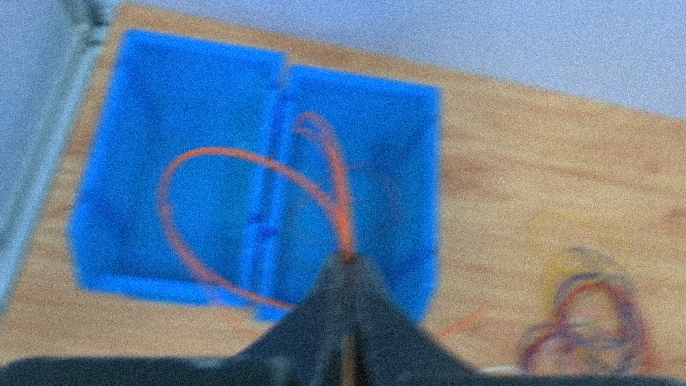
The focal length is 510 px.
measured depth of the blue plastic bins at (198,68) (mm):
518
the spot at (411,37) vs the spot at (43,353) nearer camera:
spot at (43,353)
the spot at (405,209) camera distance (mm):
539
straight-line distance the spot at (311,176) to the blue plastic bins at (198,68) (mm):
166
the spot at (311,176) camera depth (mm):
581
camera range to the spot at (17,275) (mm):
514
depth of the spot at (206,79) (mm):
533
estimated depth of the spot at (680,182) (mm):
652
